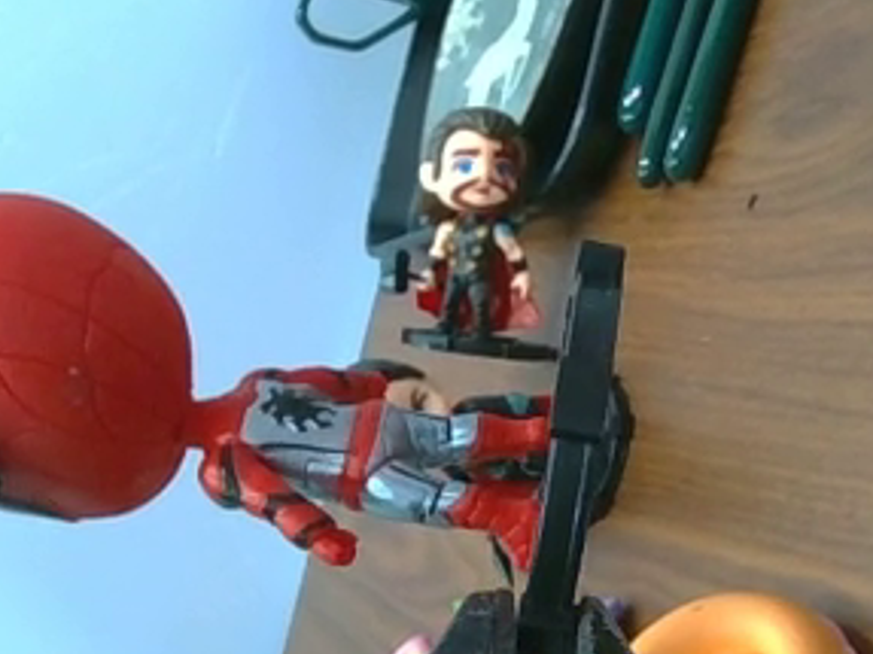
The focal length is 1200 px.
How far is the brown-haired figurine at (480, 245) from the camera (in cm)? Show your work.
Actual span ≈ 9.3 cm
Edge pixels: (480, 107), (480, 354)
Span in the image = 354 − 107 = 247 px
Distance = focal length × actual span ÷ span in the image = 1200 × 9.3 ÷ 247 = 45.2 cm
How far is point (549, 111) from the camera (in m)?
0.49
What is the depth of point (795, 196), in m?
0.34
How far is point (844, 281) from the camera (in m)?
0.31
